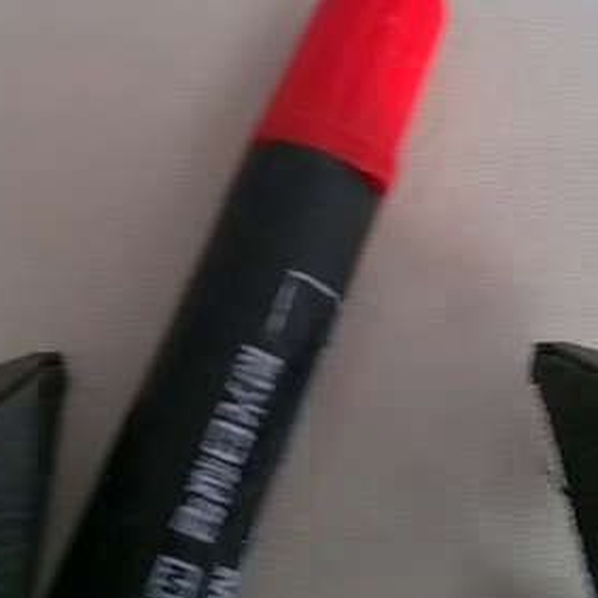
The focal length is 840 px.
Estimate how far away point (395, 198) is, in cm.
10.6
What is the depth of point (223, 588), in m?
0.084
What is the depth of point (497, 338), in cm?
10.2
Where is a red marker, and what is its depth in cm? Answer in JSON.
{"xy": [145, 586], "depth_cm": 8.1}
